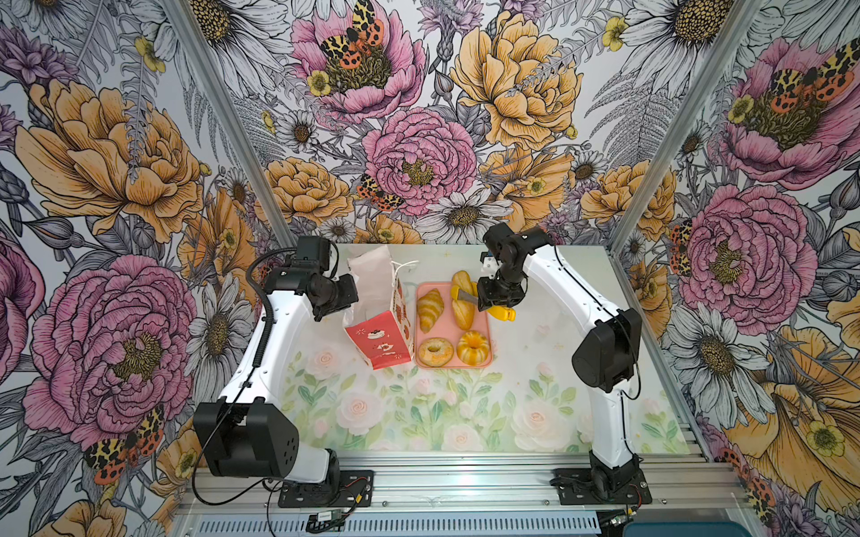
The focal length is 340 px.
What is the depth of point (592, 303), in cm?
56.1
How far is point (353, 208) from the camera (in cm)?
115.0
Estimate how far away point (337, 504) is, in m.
0.73
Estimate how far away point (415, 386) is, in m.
0.91
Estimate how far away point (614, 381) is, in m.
0.59
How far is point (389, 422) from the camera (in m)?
0.85
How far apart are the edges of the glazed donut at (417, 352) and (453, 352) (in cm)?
9.7
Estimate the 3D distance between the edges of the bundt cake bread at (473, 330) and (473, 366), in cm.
10.0
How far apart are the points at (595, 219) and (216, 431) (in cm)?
119.9
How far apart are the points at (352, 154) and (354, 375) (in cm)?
63.4
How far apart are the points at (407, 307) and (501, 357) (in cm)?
32.4
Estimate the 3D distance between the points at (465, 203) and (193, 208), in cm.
74.3
